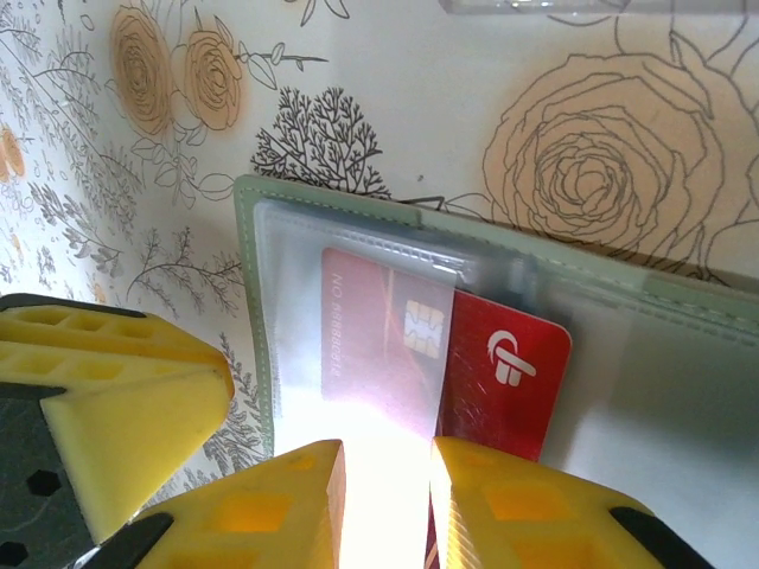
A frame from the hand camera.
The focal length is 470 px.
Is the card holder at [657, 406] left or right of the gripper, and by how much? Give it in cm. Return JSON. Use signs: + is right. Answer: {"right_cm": 4.3}
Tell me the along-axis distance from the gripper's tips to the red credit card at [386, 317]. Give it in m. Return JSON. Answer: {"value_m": 0.014}
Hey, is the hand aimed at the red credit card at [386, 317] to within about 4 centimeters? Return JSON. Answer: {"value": true}
